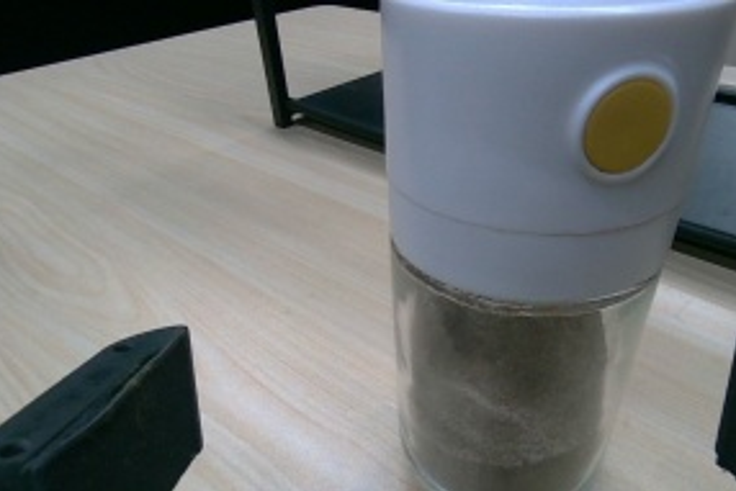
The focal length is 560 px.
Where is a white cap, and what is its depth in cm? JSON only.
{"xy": [549, 93], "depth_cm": 7.6}
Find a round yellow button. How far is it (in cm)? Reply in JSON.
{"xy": [629, 122], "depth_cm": 7.9}
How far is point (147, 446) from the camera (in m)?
0.08
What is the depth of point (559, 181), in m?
0.08
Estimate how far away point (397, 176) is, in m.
0.10
